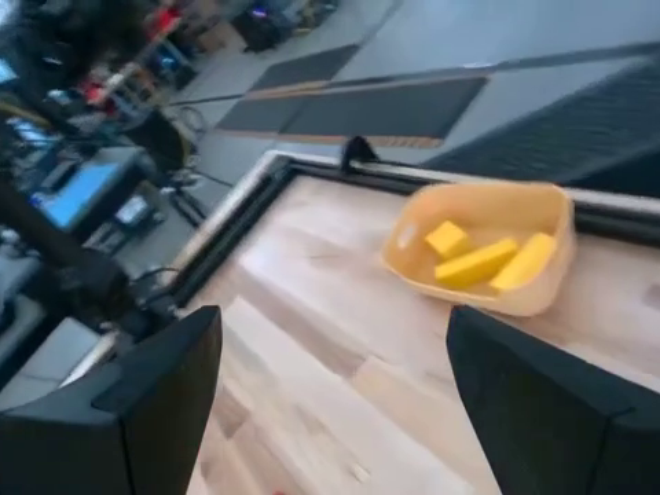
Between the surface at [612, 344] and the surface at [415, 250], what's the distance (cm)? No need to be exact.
approximately 19cm
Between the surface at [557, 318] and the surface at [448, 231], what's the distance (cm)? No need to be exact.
approximately 13cm
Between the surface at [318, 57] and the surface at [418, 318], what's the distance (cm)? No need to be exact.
approximately 371cm
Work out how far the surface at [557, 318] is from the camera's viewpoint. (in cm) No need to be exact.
approximately 37cm
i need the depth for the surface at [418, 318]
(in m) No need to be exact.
approximately 0.45m
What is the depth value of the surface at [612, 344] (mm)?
approximately 336mm
